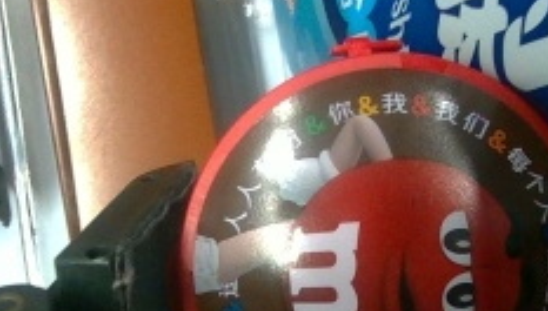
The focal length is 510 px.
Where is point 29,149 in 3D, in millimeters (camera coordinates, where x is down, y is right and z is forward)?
(-2, -99, 216)

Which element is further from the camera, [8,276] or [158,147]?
[8,276]

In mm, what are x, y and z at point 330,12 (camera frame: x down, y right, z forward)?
(-38, 15, 136)

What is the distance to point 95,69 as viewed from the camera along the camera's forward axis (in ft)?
0.517

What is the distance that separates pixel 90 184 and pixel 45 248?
0.246 ft

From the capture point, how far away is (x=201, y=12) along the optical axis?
0.221m

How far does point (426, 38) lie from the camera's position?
9.7 cm

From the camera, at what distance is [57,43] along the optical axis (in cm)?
15.8

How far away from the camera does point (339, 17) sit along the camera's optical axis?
0.130 m

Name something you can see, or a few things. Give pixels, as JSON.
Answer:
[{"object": "round red candy tin", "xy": [389, 255]}]

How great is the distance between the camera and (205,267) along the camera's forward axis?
7.3 centimetres

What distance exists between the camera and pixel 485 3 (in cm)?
8.3

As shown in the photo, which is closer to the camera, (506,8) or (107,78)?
(506,8)

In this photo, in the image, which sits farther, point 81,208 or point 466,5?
point 81,208

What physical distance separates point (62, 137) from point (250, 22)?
9.9 cm

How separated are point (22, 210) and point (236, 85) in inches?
3.95

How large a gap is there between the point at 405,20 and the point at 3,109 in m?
0.177

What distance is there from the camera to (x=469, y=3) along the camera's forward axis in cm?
8.6
